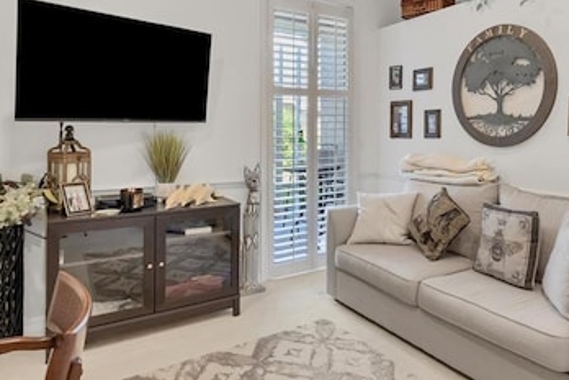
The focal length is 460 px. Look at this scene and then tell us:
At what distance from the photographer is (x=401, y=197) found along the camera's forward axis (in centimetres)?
329

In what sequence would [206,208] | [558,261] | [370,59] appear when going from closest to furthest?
[558,261]
[206,208]
[370,59]

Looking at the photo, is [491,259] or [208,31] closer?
[491,259]

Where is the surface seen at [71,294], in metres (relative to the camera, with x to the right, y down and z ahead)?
(-0.57, 0.28, 1.45)

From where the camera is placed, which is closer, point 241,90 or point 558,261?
point 558,261

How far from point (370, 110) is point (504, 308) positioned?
2592 mm

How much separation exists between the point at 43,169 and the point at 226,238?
121 cm

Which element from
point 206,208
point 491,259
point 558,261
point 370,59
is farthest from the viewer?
point 370,59

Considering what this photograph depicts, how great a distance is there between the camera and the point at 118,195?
3371 mm

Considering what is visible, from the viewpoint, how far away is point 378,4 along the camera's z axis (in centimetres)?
419

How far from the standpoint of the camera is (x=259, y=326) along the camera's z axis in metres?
3.18

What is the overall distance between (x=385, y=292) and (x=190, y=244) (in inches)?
52.0

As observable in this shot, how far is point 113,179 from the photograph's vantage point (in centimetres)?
338

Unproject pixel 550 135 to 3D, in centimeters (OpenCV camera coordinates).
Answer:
(178, -36, 279)

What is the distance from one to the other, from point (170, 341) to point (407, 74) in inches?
109

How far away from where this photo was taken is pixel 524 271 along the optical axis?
231 cm

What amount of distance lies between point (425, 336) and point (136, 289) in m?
1.77

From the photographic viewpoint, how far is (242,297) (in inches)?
146

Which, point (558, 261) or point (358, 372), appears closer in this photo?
point (558, 261)

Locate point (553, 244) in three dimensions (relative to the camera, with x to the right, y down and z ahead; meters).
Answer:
(1.48, 0.31, 2.34)

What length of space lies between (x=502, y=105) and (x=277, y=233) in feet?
6.90

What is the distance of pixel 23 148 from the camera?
10.3ft

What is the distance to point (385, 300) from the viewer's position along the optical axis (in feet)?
9.43
